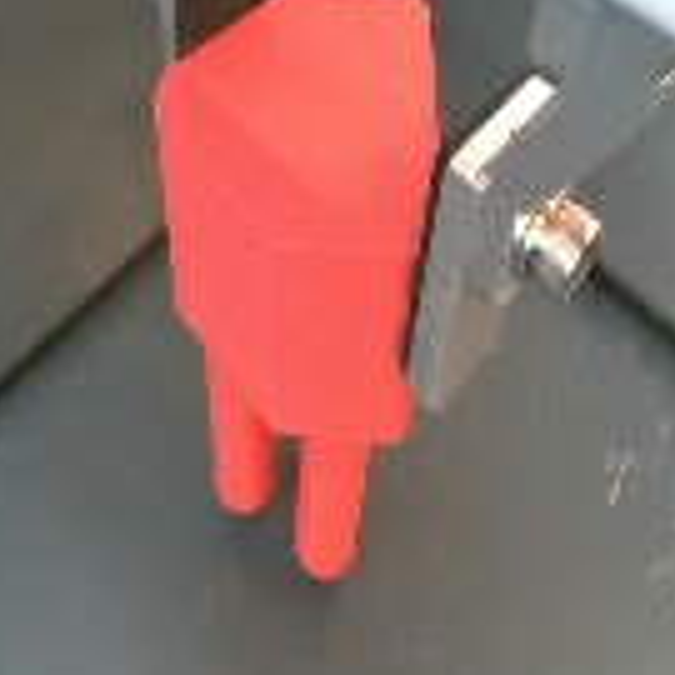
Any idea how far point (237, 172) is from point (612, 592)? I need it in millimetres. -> 147
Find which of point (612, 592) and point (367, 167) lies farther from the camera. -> point (612, 592)
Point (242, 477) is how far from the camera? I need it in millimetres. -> 202
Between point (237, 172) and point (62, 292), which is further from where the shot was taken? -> point (62, 292)
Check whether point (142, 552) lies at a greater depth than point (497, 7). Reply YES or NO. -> NO
